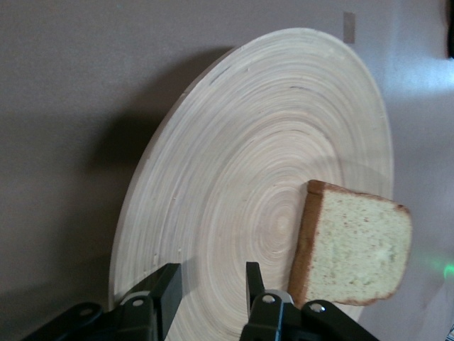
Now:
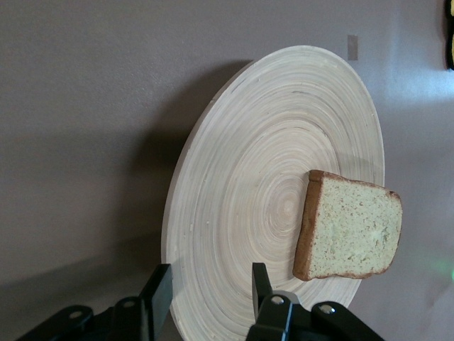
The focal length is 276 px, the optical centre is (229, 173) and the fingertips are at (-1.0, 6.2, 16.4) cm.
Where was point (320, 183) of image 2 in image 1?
[320, 197]
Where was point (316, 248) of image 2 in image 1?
[313, 272]
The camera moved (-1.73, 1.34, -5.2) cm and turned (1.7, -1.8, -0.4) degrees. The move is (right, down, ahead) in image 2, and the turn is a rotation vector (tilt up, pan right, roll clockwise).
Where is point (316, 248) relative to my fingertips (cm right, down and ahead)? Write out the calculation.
Match in image 1: (313, 272)
Lens distortion: small
Corrected for the turn = (313, 272) rotated by (-1.7, 1.8, 0.4) degrees = (323, 283)
Parallax in y = 283 - 248 = 35 px
Pixels from centre = 283 - 173 = 110 px
Depth = (focal length * move down - pixels from centre * move ahead) / parallax = (276 * 1.34 - 110 * (-5.2)) / 35 = (369.84 - (-572)) / 35 = 941.84 / 35 = 26.9 cm
Right of the camera = (x - centre x) * depth / focal length = (316 - 229) * 26.9 / 276 = 8.5 cm
Down from the camera = (y - centre y) * depth / focal length = (248 - 173) * 26.9 / 276 = 7.3 cm
Offset = (right, down, depth) - fingertips = (8.5, 7.3, 26.9) - (-1.0, 6.2, 16.4) = (9.5, 1.1, 10.5) cm
Between the fingers? no
